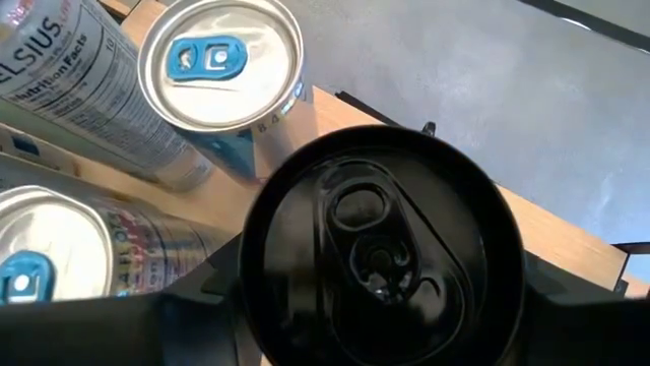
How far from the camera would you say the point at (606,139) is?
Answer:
roughly 1017 mm
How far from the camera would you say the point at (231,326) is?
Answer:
roughly 73 mm
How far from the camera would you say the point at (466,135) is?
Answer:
roughly 1051 mm
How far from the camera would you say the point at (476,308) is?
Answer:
roughly 76 mm
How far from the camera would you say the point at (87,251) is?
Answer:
roughly 90 mm
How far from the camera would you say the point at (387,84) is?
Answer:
roughly 1115 mm
